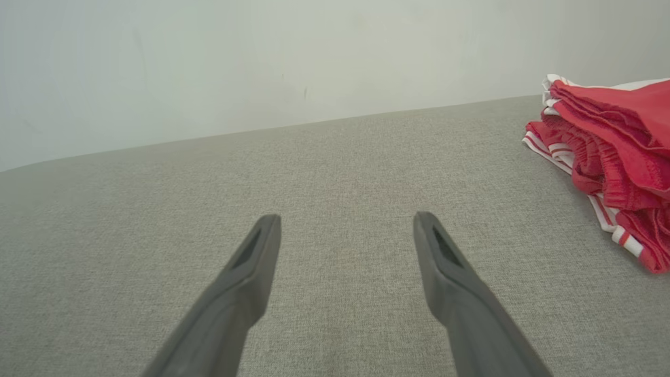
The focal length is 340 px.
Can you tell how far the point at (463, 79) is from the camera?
602 mm.
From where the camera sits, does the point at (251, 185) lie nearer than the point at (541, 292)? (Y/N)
N.
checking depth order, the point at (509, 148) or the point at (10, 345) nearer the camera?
The point at (10, 345).
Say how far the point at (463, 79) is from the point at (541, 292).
504 mm.
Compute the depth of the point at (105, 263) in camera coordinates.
275 mm.
